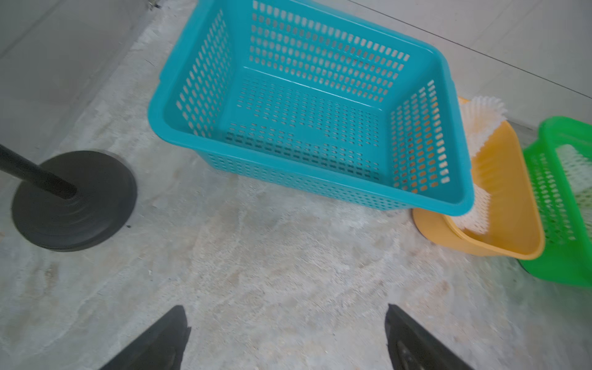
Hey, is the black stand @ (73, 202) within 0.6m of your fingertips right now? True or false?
True
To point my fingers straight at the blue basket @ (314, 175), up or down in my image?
Up in the wrist-cam view.
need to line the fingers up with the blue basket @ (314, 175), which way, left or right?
Pretty sure it's right.
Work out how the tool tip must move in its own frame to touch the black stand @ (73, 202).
In the end effector's own frame, reaching the black stand @ (73, 202) takes a move of 0.235m left, 0.021m down and 0.137m forward.
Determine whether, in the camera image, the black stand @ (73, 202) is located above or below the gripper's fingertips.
The black stand @ (73, 202) appears above the gripper's fingertips in the camera image.
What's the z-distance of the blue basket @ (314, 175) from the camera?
The camera is 0.195m from the blue basket @ (314, 175).
